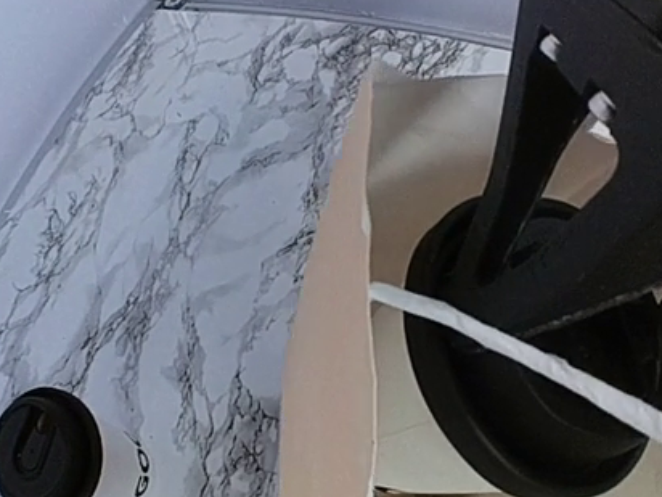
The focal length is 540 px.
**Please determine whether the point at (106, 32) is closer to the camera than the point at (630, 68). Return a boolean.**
false

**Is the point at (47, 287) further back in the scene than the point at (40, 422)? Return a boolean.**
true

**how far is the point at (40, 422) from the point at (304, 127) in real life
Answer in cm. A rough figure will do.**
36 centimetres

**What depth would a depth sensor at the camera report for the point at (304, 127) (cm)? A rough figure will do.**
53 centimetres

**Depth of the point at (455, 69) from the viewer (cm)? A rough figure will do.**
53 centimetres

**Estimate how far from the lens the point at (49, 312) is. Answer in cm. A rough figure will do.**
47 centimetres

